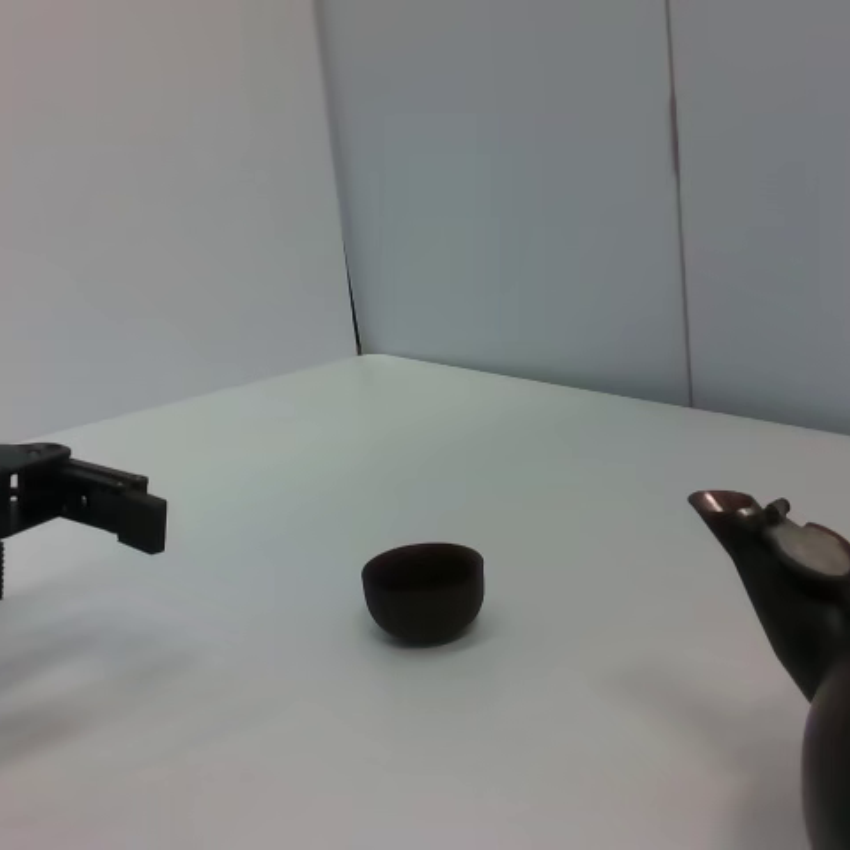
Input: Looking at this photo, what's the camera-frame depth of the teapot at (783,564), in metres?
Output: 0.281
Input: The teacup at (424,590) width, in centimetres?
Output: 4.9
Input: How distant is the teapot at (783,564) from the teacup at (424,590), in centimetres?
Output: 20.4
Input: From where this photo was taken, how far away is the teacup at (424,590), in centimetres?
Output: 46.4
